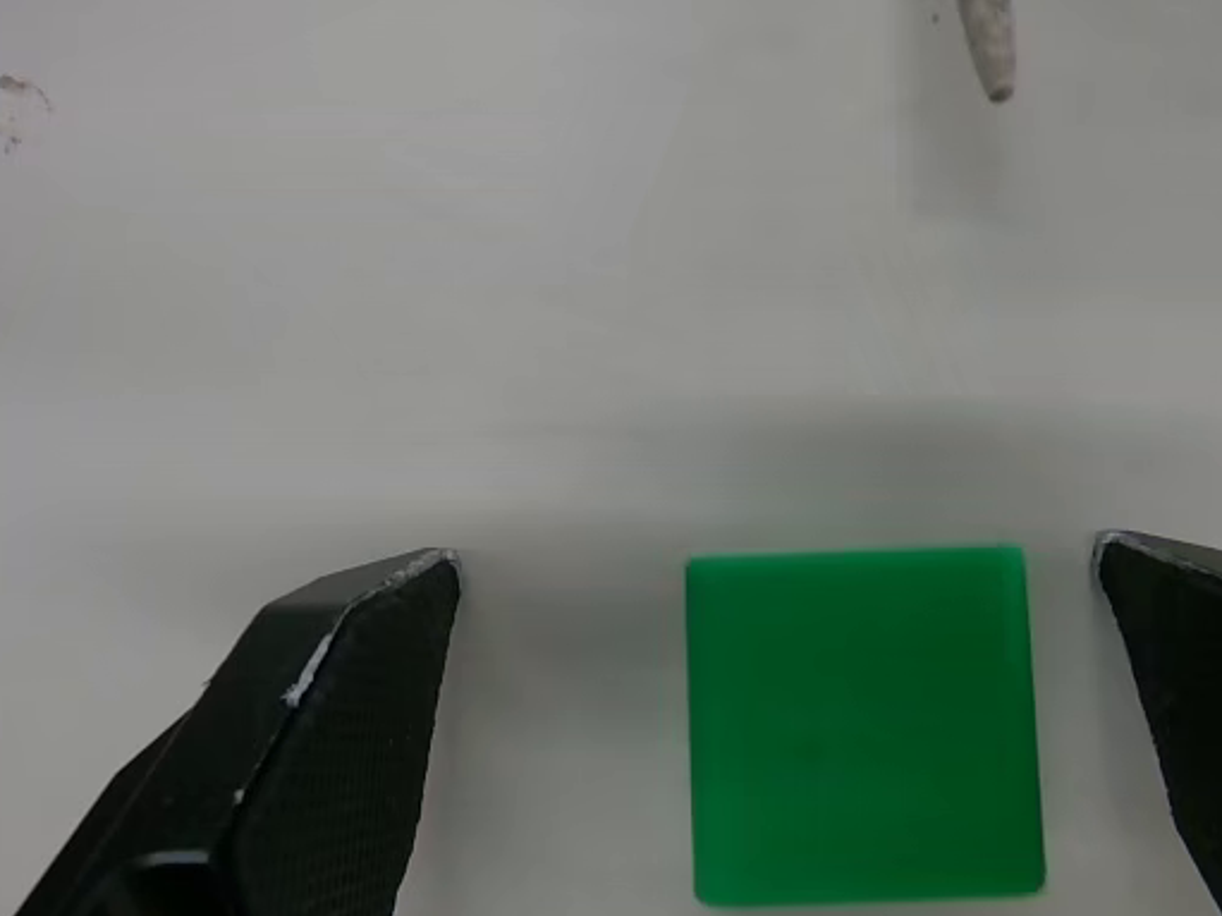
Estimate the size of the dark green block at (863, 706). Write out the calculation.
Real span ≈ 3.0 cm
Opposite edges: (857, 554), (871, 901)
Apparent span = √((871 - 857)² + (901 - 554)²) = 347 px
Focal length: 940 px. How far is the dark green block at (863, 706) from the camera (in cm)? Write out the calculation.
Distance from the camera = focal length × real span / apparent span = 940 × 3.0 / 347 = 8.1 cm
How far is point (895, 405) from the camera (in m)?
0.100
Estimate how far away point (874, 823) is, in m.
0.081
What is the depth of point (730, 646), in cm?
8.3
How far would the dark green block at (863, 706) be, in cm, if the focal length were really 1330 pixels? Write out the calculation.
Distance from the camera = focal length × real span / apparent span = 1330 × 3.0 / 347 = 11.5 cm
